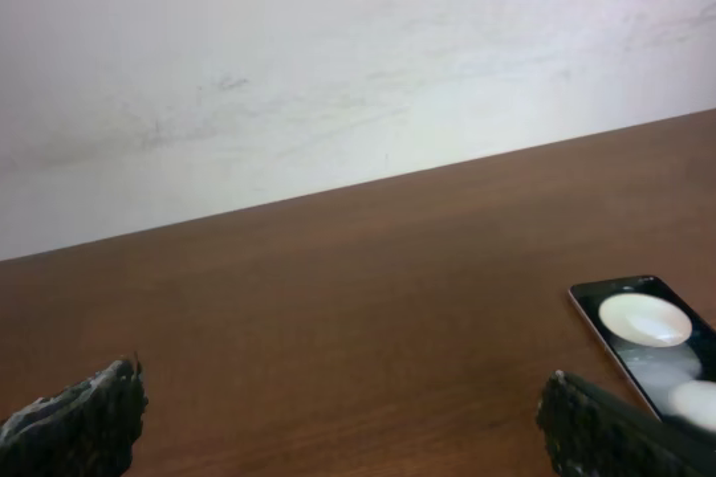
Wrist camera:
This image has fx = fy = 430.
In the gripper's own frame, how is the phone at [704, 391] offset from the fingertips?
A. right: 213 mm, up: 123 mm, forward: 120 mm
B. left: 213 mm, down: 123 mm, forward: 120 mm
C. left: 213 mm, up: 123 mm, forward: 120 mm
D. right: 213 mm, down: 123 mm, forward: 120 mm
D. right: 213 mm, down: 123 mm, forward: 120 mm
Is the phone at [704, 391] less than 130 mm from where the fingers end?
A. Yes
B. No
B. No
